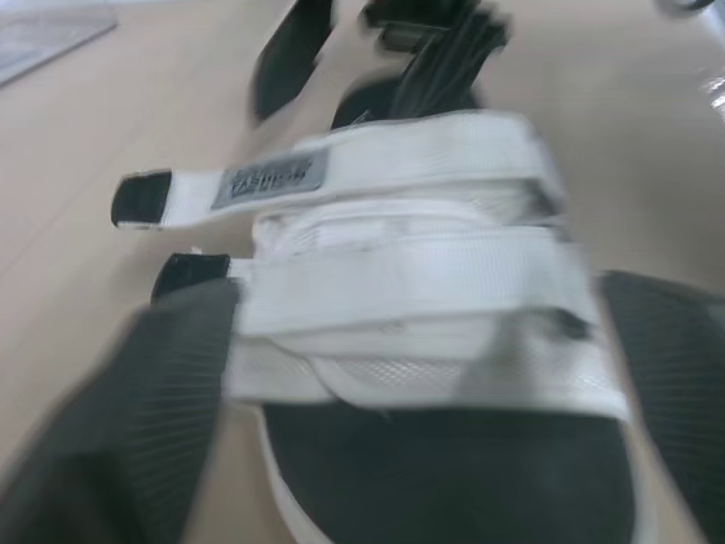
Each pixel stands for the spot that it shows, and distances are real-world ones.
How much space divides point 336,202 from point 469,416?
0.072 meters

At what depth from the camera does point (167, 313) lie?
7.8 centimetres

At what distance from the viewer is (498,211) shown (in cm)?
14.5

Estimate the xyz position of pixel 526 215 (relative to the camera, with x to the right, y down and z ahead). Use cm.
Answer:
(4.8, -1.7, 14.8)

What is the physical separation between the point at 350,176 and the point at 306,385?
2.49 inches

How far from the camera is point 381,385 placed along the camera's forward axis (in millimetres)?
123

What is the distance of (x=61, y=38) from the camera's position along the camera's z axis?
0.513 m

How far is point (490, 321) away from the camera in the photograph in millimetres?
118

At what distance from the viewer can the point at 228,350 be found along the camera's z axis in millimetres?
97

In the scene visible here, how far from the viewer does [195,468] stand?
75mm

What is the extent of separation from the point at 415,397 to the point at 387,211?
0.051 metres

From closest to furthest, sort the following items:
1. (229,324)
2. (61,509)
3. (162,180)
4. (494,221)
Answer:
(61,509) < (229,324) < (494,221) < (162,180)

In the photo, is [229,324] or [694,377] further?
[229,324]

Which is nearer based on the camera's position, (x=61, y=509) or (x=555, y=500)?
(x=61, y=509)

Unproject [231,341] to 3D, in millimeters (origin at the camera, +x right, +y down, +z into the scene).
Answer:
(-25, 13, 100)

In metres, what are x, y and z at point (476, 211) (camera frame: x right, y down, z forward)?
(0.032, -0.017, 0.141)

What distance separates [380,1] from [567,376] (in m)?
0.180

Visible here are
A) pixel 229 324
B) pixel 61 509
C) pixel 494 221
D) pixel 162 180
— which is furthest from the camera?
pixel 162 180

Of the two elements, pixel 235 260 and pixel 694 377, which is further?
pixel 235 260

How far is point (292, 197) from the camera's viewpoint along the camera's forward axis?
160mm

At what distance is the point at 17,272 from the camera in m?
0.263

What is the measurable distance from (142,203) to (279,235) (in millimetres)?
73

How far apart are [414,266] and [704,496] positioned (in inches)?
3.00
